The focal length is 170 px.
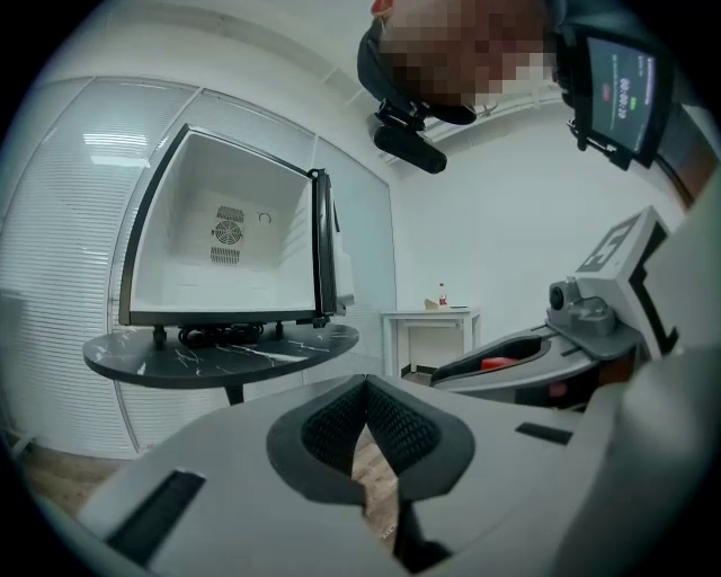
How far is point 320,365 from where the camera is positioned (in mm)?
1074

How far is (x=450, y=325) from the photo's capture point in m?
1.20

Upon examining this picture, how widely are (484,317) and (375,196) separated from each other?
5.532 ft

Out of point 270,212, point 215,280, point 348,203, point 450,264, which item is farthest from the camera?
point 450,264

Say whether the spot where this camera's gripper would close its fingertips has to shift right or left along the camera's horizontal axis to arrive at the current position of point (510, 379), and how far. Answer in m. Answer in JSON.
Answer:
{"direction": "right", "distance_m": 0.069}

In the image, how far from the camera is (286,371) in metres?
0.20

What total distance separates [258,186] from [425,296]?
1719 mm

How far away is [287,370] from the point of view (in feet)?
0.67

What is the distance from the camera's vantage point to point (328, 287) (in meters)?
0.41

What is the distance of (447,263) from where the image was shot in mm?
1655

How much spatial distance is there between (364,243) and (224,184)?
1.24m

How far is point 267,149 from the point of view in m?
0.93

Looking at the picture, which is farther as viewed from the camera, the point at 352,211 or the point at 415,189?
the point at 415,189

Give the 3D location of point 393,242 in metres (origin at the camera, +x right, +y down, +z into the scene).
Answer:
(0.362, -0.543, 1.916)

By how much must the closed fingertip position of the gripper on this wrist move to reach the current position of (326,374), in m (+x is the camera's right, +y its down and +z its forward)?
(-0.260, 0.538, 0.986)

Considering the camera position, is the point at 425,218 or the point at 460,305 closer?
the point at 460,305

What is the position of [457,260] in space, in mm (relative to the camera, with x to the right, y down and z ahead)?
(972, -293, 1592)

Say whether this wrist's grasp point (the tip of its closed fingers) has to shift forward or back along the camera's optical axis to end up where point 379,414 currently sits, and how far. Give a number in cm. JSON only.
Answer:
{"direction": "back", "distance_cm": 2.7}

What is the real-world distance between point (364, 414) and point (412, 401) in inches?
1.68

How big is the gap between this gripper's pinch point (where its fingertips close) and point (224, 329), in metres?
0.35

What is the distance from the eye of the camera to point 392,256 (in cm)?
187.0

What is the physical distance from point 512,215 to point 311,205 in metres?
1.84

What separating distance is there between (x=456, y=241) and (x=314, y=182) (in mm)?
1606

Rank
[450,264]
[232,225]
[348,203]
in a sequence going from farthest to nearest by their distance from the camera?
[450,264] → [348,203] → [232,225]

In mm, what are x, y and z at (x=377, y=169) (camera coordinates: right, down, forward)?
(190, -1477, 1836)

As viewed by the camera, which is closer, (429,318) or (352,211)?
(429,318)

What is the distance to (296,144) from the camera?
1100 millimetres
